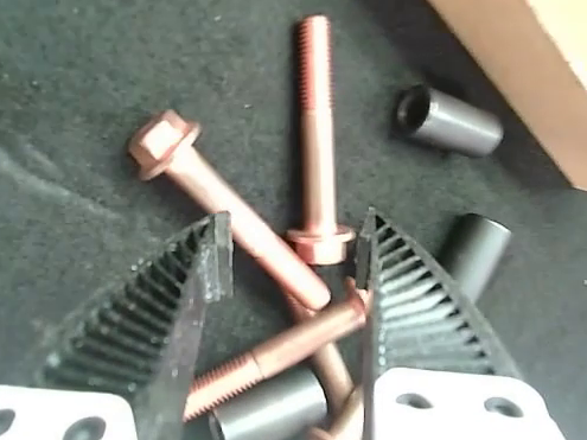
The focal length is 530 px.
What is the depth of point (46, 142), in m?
0.149
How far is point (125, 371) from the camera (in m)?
0.085
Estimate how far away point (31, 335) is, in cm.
14.5
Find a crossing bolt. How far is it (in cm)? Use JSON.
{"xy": [225, 195], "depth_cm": 16.0}
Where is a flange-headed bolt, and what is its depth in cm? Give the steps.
Pixel: (314, 132)
Edges: (298, 26), (322, 263)
Span in pixels = √((322 - 298)² + (263 - 26)²) = 238 px
True span ≈ 8.1 cm
Depth = focal length · true span / span in pixels = 530 · 8.1 / 238 = 18.0 cm
